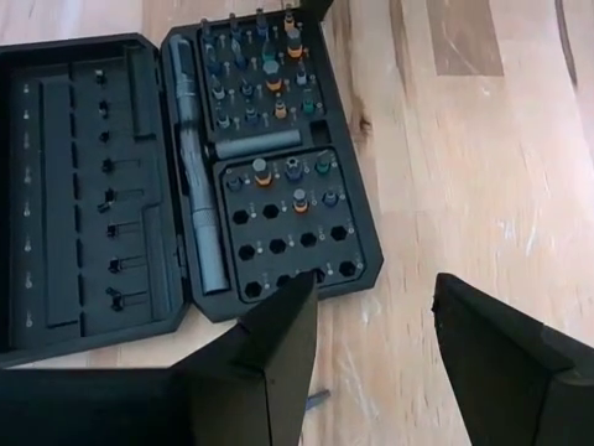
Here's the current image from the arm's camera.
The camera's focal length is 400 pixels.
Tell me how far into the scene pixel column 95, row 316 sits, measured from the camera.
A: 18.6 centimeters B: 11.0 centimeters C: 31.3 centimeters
A
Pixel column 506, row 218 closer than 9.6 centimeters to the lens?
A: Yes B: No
B
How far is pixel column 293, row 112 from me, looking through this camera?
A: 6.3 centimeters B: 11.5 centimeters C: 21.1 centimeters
C
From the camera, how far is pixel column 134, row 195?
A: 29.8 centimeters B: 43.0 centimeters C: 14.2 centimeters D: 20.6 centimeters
D
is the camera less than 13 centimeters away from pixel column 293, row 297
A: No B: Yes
B
